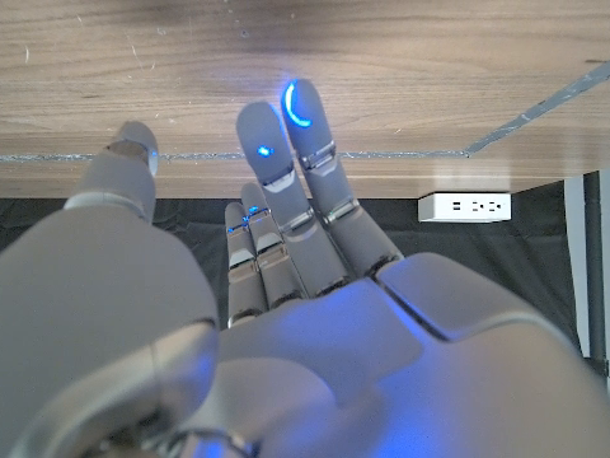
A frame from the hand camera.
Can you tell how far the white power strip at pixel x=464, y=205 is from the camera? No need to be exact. 54 centimetres
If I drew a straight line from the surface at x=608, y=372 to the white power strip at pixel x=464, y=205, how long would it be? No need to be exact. 33 centimetres
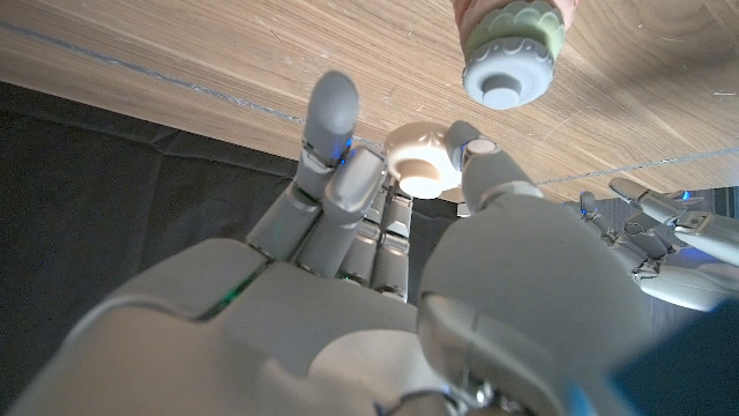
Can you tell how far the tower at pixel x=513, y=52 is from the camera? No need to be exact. 16 centimetres
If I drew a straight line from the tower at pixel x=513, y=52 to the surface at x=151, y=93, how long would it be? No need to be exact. 58 centimetres
